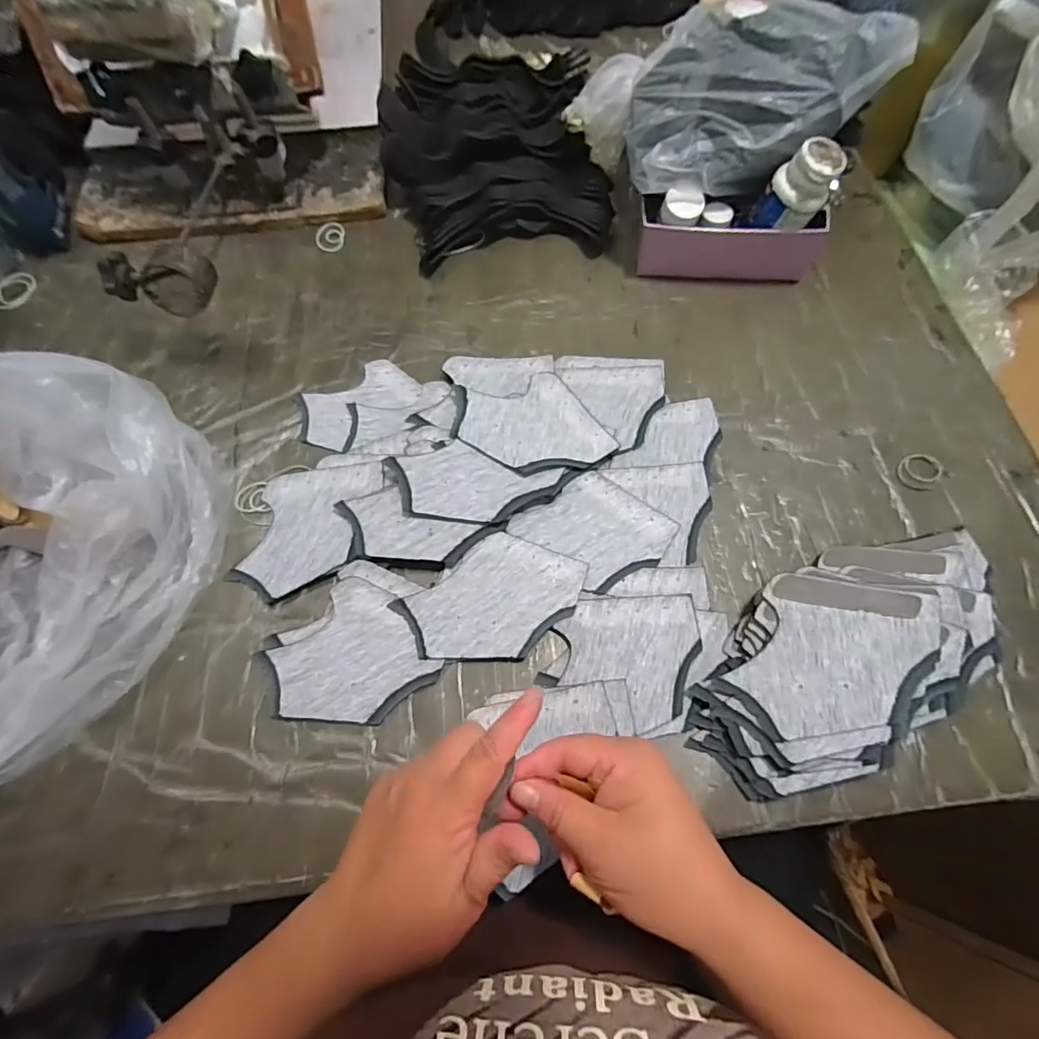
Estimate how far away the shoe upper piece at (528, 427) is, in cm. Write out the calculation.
Edge pixels: (458, 437), (605, 430)
True span ≈ 13.0 cm
Span in pixels = √((605 − 458)² + (437 − 430)²) = 147 px
Focal length ≈ 520 px
Depth = focal length × true span ÷ span in pixels = 520 × 13.0 ÷ 147 = 46.0 cm
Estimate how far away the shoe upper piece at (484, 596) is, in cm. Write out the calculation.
Edge pixels: (426, 657), (559, 554)
True span ≈ 13.1 cm
Span in pixels = √((559 − 426)² + (657 − 554)²) = 168 px
Depth = focal length × true span ÷ span in pixels = 520 × 13.1 ÷ 168 = 40.5 cm
